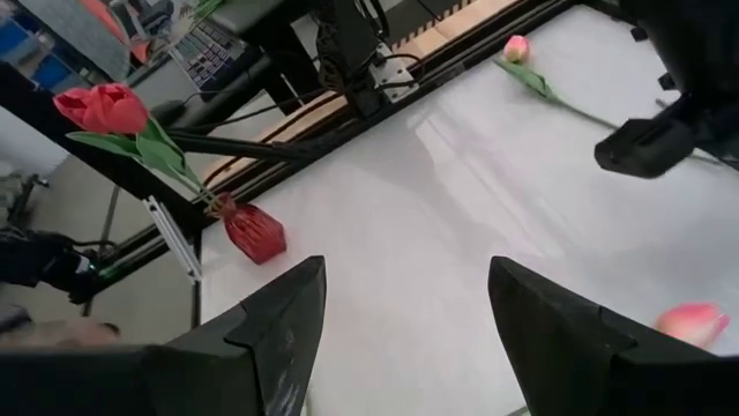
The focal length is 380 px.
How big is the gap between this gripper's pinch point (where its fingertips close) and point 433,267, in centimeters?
32.8

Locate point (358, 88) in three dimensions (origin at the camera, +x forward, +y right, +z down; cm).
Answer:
(57.7, -2.4, -19.0)

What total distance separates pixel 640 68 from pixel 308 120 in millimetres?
518

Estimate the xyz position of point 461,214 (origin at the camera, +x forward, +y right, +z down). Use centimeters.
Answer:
(45.5, 10.6, 0.4)

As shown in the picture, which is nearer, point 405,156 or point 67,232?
point 405,156

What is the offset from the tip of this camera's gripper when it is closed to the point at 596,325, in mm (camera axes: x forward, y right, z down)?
(-43, 29, 2)

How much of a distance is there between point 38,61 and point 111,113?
5.516 meters

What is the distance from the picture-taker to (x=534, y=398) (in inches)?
3.20

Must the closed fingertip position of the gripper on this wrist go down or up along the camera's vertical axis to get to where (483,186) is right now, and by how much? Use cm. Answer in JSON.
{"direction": "up", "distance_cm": 4.9}

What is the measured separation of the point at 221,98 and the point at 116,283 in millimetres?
428

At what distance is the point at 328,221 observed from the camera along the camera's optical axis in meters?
0.545

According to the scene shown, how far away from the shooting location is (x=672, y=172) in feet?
1.235

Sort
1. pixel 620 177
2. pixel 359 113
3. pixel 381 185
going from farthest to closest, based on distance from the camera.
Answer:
pixel 359 113, pixel 381 185, pixel 620 177

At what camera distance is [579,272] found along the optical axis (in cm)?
35.9

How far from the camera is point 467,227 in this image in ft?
1.448

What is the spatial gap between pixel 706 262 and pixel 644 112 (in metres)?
0.195

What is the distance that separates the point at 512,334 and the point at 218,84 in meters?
0.871

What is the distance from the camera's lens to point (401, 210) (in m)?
0.498

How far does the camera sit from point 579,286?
352mm

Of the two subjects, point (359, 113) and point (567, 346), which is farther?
point (359, 113)

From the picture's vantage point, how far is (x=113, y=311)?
0.640 metres

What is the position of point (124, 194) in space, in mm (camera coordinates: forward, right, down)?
(2979, -2017, -135)

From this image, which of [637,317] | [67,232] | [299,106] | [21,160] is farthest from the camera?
[21,160]

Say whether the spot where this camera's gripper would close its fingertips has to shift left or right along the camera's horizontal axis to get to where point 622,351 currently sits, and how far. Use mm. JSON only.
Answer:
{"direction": "right", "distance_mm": 28}

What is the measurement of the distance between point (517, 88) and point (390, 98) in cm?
19.6

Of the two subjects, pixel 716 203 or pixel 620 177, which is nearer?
pixel 716 203

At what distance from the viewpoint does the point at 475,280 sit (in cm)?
39.9
